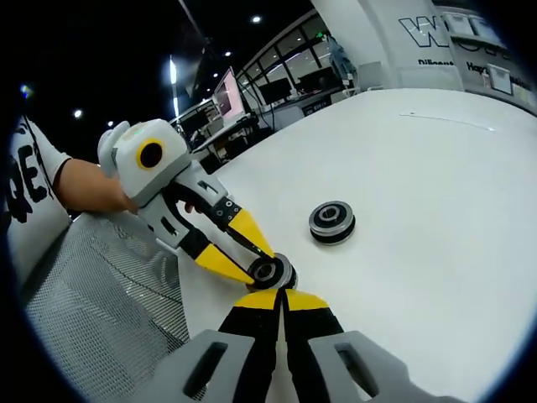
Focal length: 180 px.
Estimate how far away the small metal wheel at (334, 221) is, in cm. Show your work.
Actual size: about 4.2 cm
Edges: (309, 227), (355, 218)
Size in pixels = sqrt((355 - 309)^2 + (227 - 218)^2) = 47 px
Depth = focal length * actual size / size in pixels = 180 * 4.2 / 47 = 16.1 cm
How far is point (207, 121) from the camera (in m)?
3.007
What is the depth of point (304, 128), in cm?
55.4
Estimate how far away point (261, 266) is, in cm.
14.6
